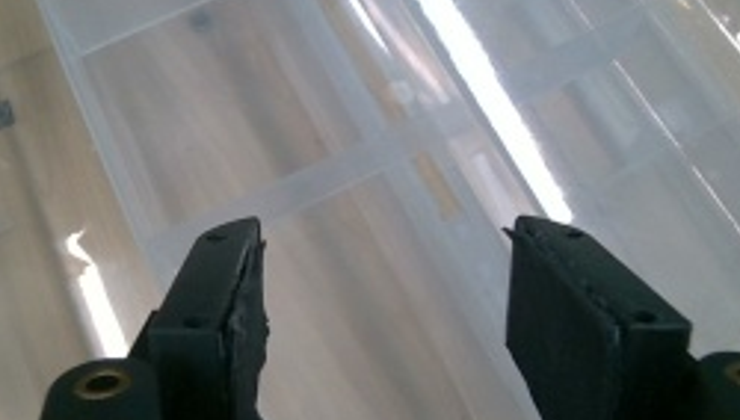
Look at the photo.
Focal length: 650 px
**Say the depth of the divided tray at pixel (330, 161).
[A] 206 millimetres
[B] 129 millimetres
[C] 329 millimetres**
C

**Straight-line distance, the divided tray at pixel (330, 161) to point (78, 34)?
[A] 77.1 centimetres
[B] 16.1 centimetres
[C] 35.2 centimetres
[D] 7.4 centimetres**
B

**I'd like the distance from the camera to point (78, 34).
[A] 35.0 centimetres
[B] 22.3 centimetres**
A

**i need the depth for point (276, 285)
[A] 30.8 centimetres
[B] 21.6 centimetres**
A

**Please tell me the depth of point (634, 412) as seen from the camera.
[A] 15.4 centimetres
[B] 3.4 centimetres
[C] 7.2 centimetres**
C

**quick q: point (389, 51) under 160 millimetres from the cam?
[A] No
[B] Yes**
A

